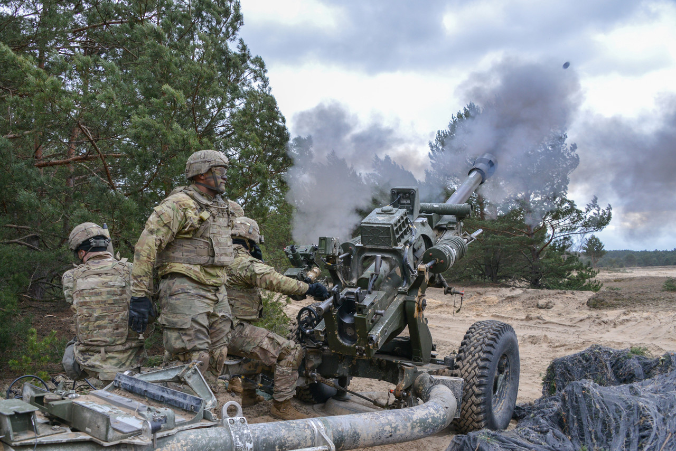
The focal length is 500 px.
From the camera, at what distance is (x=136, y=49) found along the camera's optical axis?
7.71m

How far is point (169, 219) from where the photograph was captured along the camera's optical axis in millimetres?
3789

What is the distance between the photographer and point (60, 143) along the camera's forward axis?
6.38 metres

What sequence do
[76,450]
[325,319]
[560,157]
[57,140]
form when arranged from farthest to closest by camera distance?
[560,157]
[57,140]
[325,319]
[76,450]

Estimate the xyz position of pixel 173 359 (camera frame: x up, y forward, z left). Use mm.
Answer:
(-1071, 4012, 1316)

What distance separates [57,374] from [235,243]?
2.79 m

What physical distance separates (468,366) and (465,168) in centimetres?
691

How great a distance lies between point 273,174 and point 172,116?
1955mm

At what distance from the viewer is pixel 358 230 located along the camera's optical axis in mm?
5426

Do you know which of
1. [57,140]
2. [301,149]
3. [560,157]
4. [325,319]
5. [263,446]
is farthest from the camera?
[560,157]

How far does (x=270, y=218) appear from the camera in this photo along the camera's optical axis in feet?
25.5

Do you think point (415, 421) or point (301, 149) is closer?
point (415, 421)

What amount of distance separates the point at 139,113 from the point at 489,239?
12906 mm

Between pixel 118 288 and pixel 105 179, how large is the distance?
3.20 meters

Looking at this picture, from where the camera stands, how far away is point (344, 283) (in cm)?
486

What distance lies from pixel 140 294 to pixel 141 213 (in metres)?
2.67

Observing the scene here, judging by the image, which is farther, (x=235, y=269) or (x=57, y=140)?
(x=57, y=140)

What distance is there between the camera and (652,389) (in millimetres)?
3961

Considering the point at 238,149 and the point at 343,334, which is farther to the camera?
the point at 238,149

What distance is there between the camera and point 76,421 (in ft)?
7.27

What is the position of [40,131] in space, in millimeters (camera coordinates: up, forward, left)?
(1102, 5863, 3479)

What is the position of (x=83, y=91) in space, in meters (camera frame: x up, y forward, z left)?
(1.51, 5.67, 2.88)

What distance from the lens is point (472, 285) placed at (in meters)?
18.4
